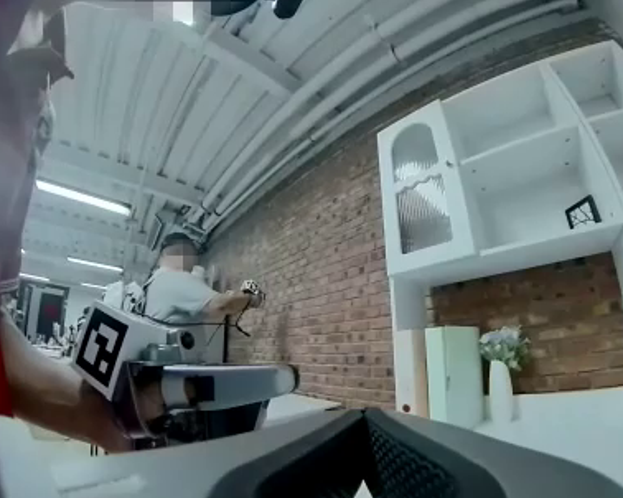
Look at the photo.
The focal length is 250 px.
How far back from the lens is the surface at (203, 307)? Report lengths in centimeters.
About 123.1 centimeters
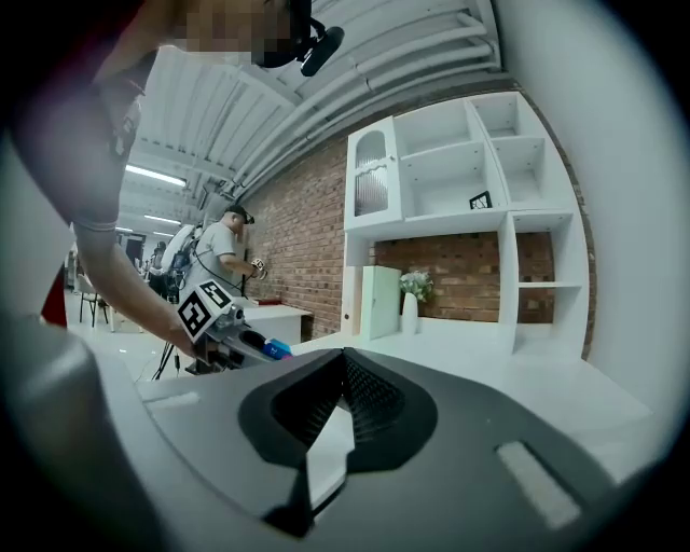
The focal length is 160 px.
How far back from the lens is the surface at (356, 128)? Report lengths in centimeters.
About 125.3 centimeters
